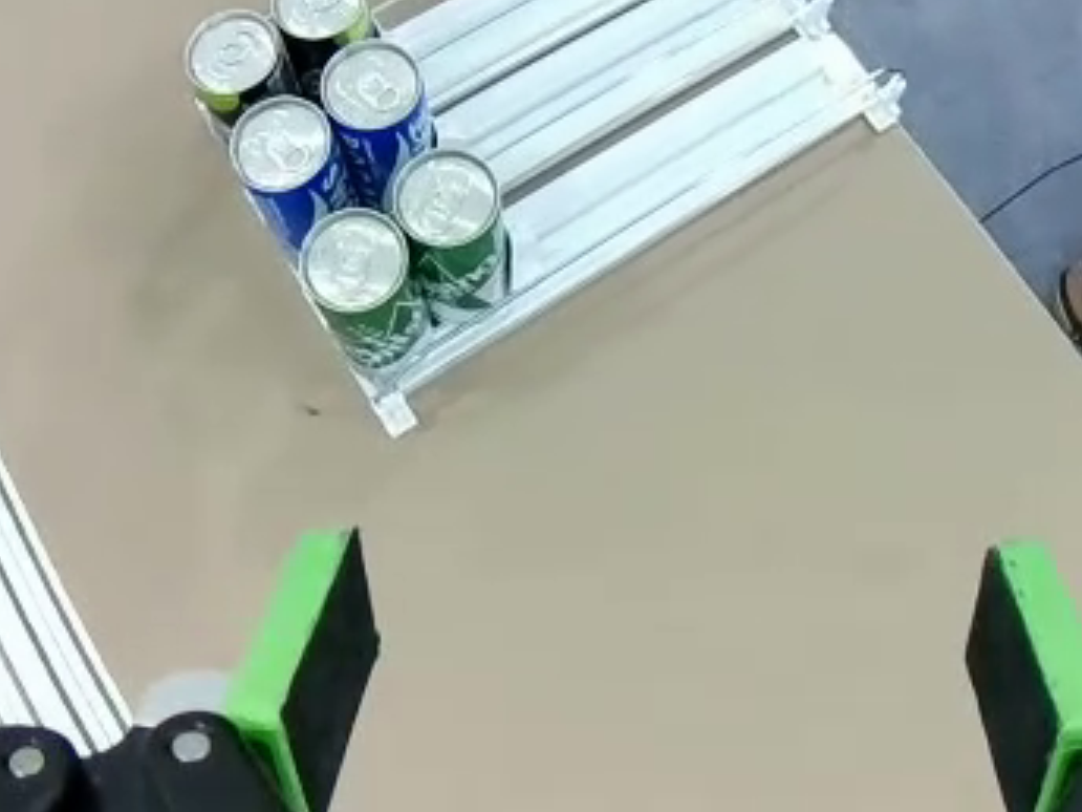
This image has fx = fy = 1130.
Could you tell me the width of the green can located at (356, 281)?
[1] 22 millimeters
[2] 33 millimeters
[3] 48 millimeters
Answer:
[3] 48 millimeters
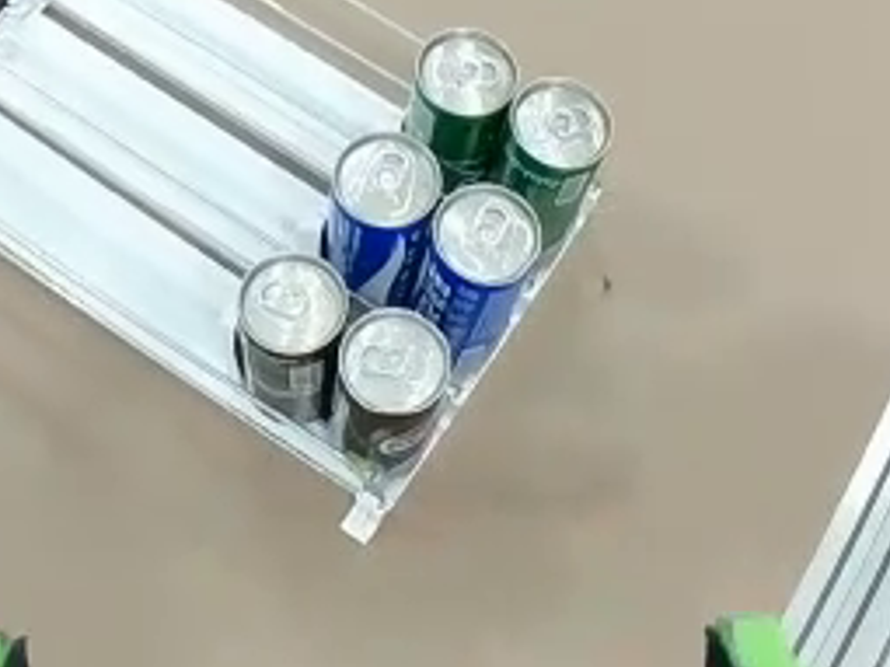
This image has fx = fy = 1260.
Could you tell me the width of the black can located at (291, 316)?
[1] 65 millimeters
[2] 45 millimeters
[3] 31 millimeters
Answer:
[2] 45 millimeters
